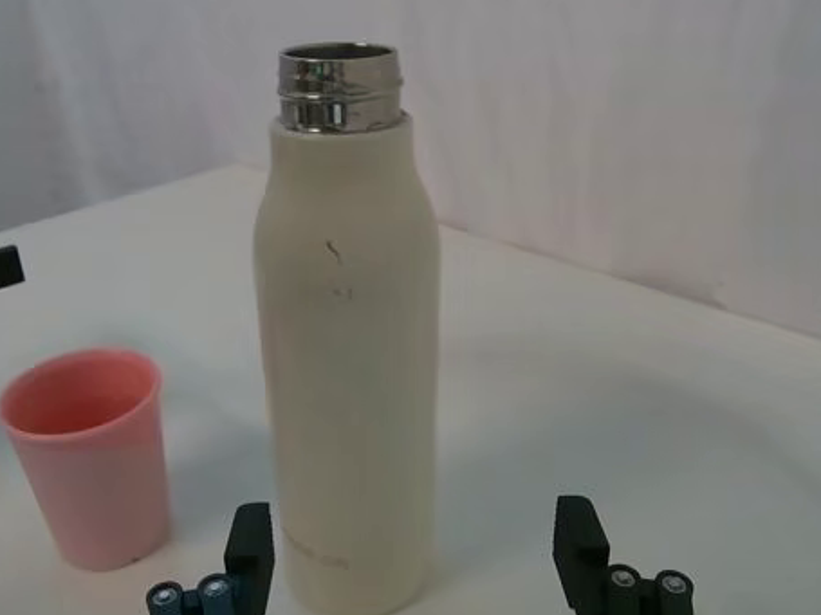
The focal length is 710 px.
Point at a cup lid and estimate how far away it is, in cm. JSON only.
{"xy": [87, 451], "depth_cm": 28.4}
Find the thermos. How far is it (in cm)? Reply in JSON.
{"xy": [345, 370], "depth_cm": 24.0}
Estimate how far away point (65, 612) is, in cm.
30.1
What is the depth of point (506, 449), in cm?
39.7
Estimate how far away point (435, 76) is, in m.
0.621
